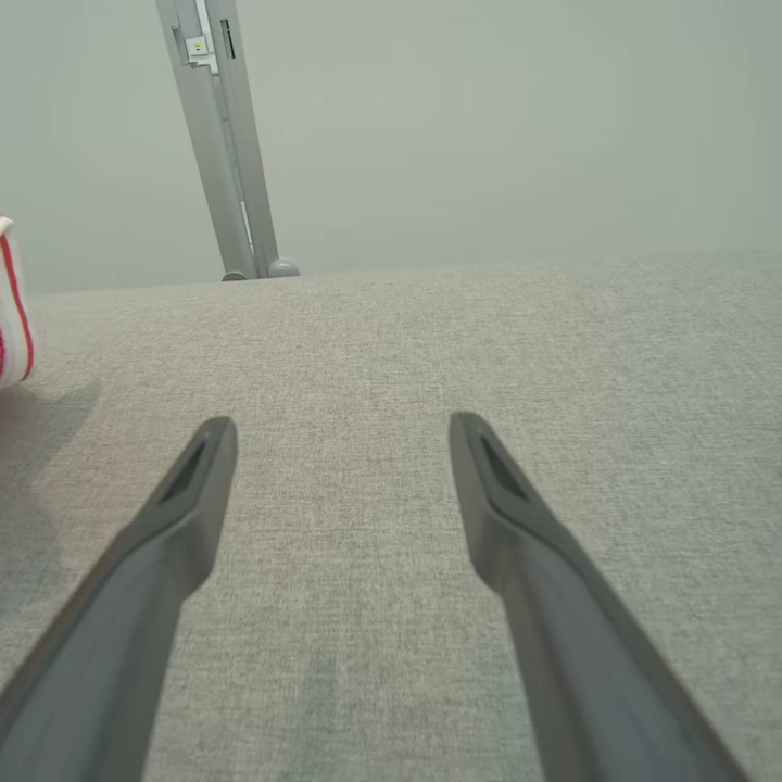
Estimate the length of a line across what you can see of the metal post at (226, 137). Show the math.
True size ≈ 7.4 cm
Endpoints: (192, 146), (257, 130)
Size in the image = √((257 - 192)² + (146 - 130)²) = 67 px
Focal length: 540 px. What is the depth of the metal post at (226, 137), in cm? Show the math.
Depth = focal length · true size / size in the image = 540 · 7.4 / 67 = 59.6 cm
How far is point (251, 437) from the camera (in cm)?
22.6
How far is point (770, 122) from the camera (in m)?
0.54
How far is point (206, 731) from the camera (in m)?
0.14
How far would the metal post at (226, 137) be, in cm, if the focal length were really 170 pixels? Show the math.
Depth = focal length · true size / size in the image = 170 · 7.4 / 67 = 18.8 cm
